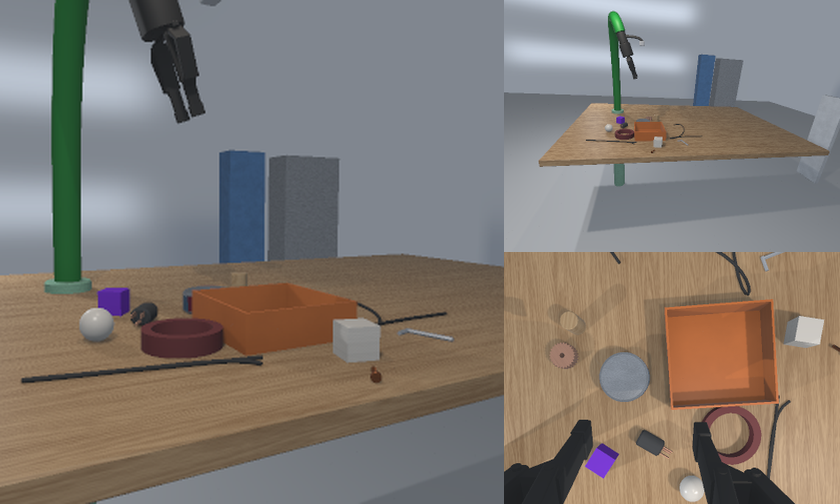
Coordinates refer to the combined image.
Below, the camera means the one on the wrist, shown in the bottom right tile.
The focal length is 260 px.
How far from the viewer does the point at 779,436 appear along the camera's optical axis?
1.543 feet

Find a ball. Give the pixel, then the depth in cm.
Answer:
[692,488], 42.2 cm

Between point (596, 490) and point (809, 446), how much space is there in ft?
1.288

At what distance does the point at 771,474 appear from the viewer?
46.8 centimetres

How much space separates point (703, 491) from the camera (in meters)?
0.429

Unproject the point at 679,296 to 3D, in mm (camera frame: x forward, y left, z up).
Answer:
(472, -11, 144)

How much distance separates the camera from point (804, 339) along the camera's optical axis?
436mm

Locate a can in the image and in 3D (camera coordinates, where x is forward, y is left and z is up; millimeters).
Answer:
(624,377), at (430, 82, 0)

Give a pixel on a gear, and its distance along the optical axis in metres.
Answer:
[563, 356], 0.461 metres

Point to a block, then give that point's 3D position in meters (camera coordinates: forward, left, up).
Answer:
[602,459], at (0.421, 0.119, -0.139)

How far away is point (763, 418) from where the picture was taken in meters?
0.470

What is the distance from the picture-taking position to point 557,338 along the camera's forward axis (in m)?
0.463

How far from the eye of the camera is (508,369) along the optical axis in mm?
458

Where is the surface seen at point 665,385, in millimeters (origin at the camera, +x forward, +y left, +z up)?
(467, 12, -14)

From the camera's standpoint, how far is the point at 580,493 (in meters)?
0.455

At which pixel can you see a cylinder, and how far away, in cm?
[572, 323], 41.8 cm

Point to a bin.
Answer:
[721, 355]
